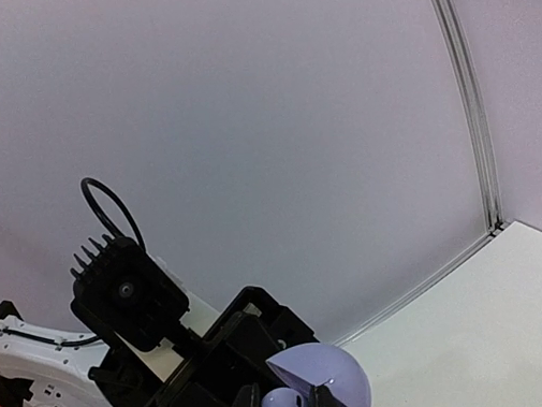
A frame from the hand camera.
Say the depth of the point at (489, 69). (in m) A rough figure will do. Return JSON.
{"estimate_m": 0.57}

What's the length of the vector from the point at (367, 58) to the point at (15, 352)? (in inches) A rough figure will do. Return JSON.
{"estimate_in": 26}

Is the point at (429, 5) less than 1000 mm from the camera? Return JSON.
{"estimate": true}

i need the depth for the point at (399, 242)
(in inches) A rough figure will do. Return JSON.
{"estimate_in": 27}

